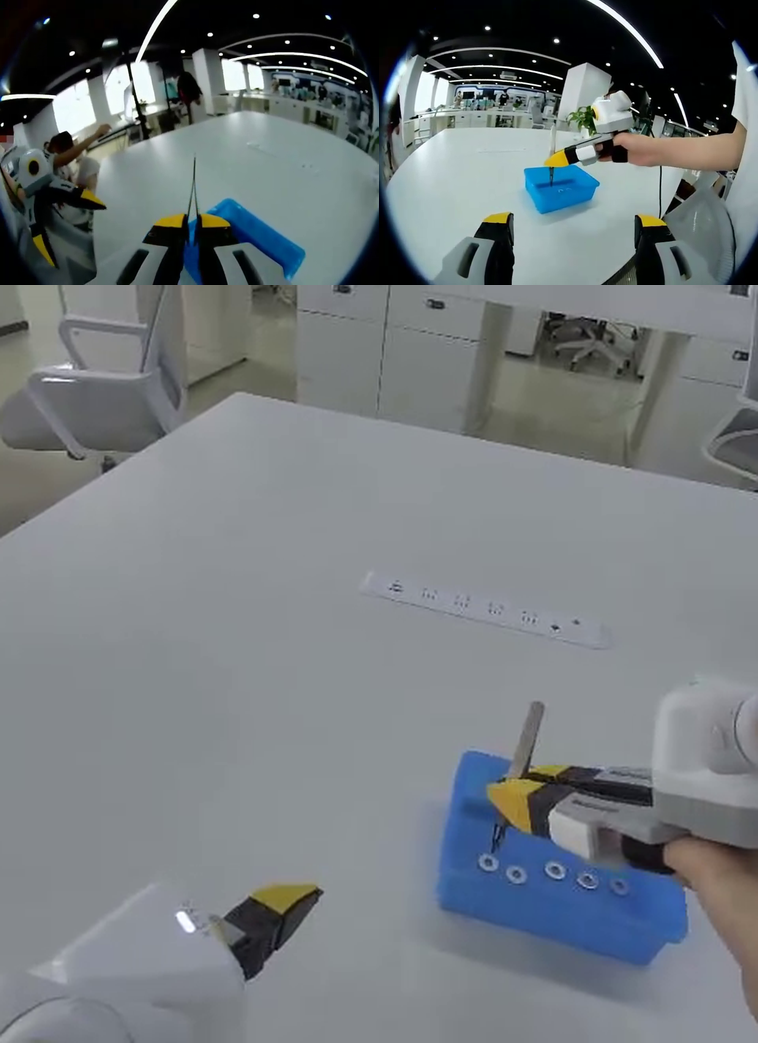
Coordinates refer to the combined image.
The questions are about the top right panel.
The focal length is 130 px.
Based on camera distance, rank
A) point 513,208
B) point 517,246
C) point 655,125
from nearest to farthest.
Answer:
point 517,246, point 513,208, point 655,125

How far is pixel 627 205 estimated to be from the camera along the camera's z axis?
329 millimetres

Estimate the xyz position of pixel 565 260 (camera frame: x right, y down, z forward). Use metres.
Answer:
(-0.016, 0.173, 0.151)

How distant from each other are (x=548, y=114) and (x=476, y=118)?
1952 millimetres

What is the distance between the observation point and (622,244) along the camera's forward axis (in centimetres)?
19.4

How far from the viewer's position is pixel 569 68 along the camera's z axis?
11.255 ft

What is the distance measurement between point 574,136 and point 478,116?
2.042 meters

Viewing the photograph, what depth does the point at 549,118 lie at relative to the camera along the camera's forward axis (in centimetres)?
297.0

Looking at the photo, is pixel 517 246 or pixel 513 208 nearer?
pixel 517 246

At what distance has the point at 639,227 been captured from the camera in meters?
0.083

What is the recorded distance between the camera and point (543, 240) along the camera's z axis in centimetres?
18.1

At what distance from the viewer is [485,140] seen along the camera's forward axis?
579 millimetres

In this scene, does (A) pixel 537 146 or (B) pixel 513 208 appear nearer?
(B) pixel 513 208

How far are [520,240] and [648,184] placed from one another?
0.534 m

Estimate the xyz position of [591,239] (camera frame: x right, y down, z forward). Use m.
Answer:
(0.031, 0.166, 0.205)

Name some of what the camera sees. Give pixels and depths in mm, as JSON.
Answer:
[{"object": "container", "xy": [559, 188], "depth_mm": 349}]

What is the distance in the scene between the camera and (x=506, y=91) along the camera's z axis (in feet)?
12.971

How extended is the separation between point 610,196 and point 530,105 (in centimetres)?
312.0
